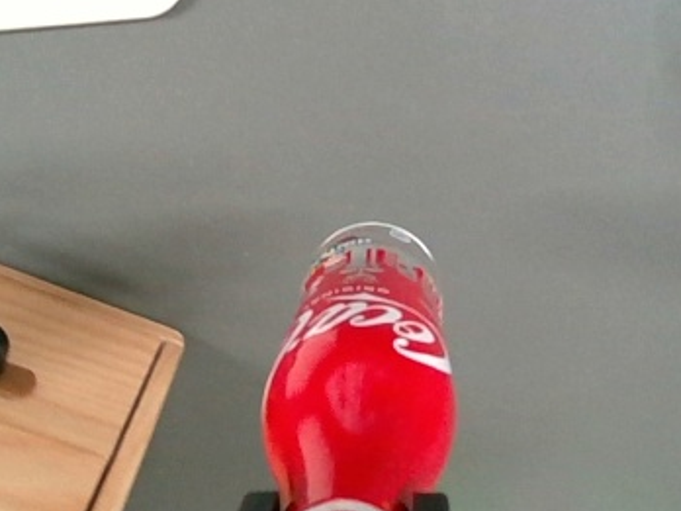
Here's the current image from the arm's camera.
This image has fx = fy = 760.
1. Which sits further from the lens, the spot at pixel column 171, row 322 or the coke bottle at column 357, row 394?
Looks like the spot at pixel column 171, row 322.
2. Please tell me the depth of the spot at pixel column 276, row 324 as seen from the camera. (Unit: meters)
I'd estimate 0.602 m.
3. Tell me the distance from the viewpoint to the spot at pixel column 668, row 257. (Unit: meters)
0.584 m or so.
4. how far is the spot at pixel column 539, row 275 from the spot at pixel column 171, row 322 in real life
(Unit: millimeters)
Roughly 292 mm in a straight line.
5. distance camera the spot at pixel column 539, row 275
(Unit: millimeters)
Estimated at 589 mm.
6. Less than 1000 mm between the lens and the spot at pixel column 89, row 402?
yes
